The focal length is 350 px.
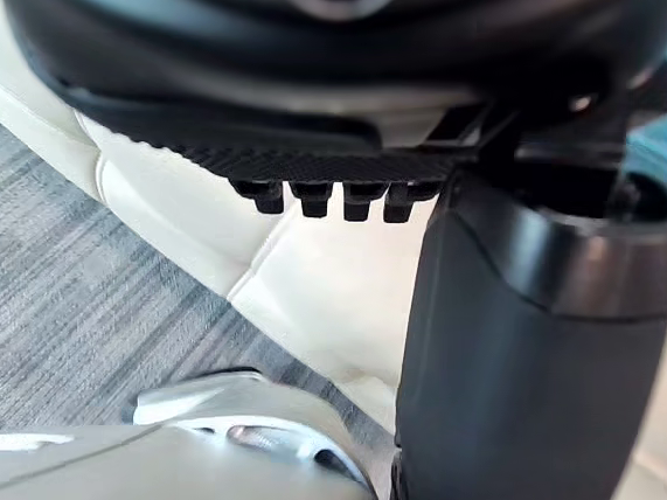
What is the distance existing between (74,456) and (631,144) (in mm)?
294

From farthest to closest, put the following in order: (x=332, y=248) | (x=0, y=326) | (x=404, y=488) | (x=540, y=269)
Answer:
(x=0, y=326) > (x=332, y=248) > (x=404, y=488) > (x=540, y=269)

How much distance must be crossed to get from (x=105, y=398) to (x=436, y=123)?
60.0 centimetres

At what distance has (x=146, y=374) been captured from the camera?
0.516 meters

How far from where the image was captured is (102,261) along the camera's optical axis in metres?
0.533

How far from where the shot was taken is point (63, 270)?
1.683ft

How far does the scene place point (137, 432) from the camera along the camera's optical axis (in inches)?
5.51

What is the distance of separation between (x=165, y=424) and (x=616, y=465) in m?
0.143

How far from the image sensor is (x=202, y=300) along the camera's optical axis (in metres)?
0.567

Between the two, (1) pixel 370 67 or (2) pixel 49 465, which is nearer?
(1) pixel 370 67

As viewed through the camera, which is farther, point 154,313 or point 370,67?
point 154,313

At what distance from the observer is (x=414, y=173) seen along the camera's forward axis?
6.7 centimetres

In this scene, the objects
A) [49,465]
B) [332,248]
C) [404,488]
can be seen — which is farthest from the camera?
[332,248]

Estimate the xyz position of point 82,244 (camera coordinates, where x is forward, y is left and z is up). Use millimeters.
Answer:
(530, 376, 7)

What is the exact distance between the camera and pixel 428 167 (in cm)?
6.3

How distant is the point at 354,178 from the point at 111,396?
572 millimetres

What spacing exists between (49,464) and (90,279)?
500 mm

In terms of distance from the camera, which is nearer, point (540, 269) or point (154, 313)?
point (540, 269)

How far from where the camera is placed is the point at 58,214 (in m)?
0.529

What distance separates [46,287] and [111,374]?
0.504 feet

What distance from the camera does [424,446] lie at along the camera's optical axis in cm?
6.0

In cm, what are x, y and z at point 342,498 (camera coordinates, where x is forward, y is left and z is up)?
(9.9, -0.3, -7.2)

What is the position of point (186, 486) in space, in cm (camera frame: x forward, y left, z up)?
(10.0, 4.3, -6.8)
